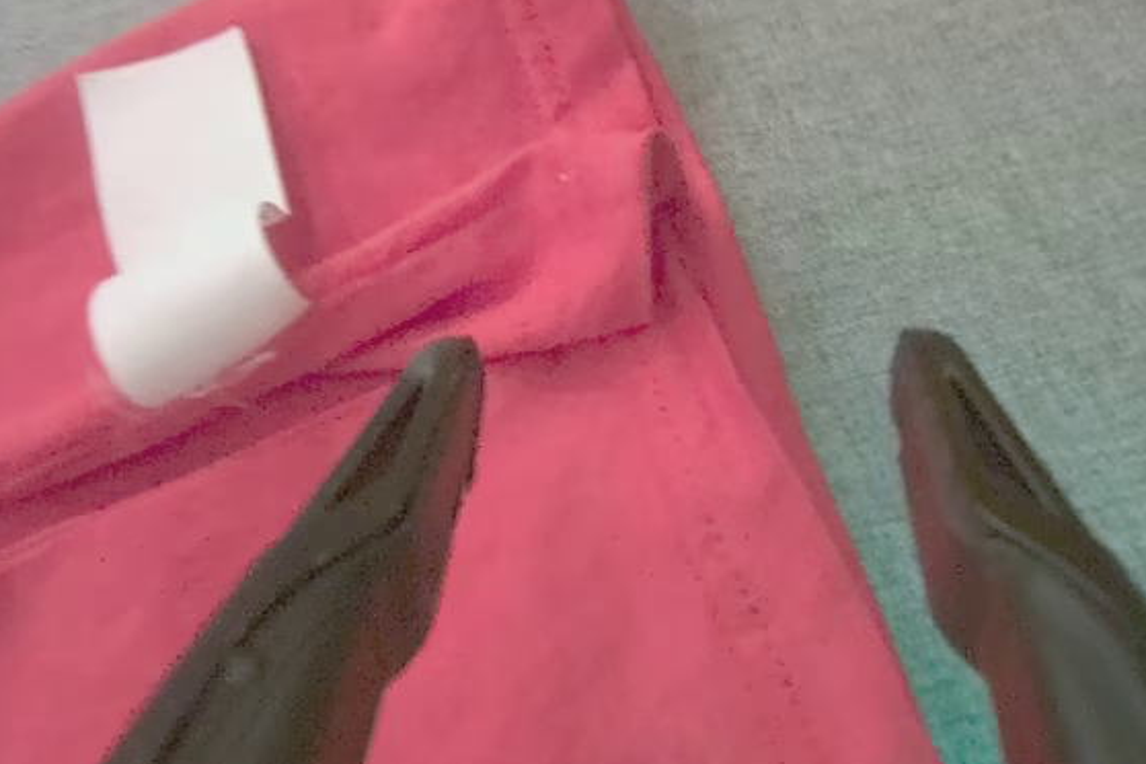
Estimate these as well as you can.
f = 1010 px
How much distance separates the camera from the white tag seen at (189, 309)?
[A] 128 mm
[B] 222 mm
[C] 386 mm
A

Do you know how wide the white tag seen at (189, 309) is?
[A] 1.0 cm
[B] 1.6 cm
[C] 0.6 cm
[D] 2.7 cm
D

